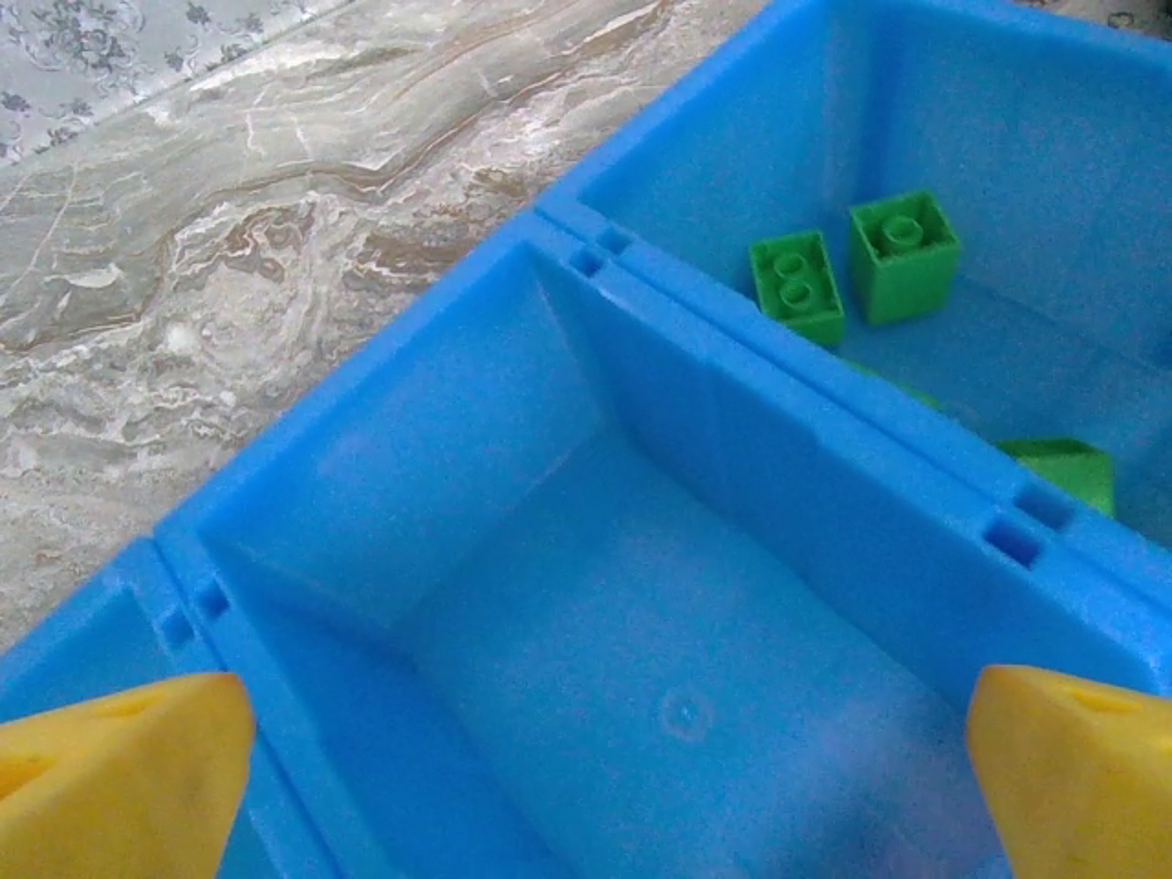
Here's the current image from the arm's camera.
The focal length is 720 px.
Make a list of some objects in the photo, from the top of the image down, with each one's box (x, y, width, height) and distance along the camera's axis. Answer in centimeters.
1. blue plastic bin: [540, 0, 632, 601], 24.1 cm
2. green toy brick: [850, 192, 111, 132], 27.9 cm
3. blue plastic bin: [157, 216, 1015, 661], 27.6 cm
4. green toy brick: [751, 231, 93, 115], 29.8 cm
5. green toy brick: [998, 438, 117, 78], 23.0 cm
6. blue plastic bin: [0, 540, 339, 339], 20.1 cm

